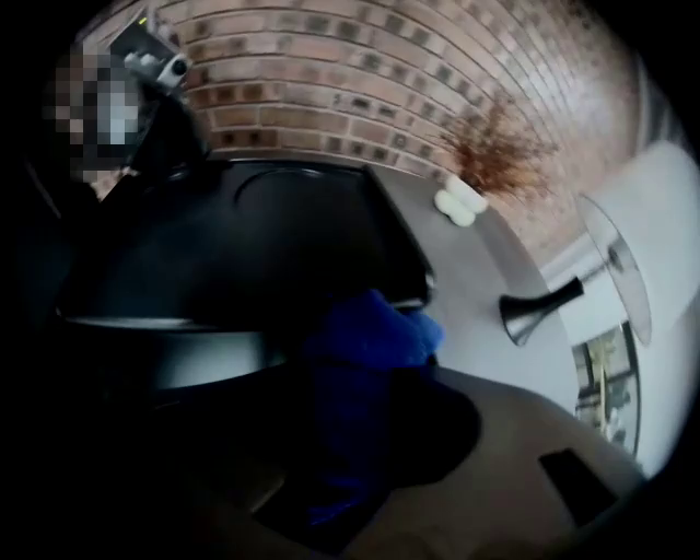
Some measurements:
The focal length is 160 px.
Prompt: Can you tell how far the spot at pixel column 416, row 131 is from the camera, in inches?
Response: 14.9 in.

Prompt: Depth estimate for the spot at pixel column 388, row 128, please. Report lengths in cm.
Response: 37.0 cm.

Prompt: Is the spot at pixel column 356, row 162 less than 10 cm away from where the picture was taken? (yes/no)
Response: No.

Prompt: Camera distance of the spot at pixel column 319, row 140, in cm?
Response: 37.9 cm.

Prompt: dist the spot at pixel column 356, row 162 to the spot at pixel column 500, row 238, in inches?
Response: 17.9 in.

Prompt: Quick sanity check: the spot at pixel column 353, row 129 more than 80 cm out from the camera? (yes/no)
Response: No.

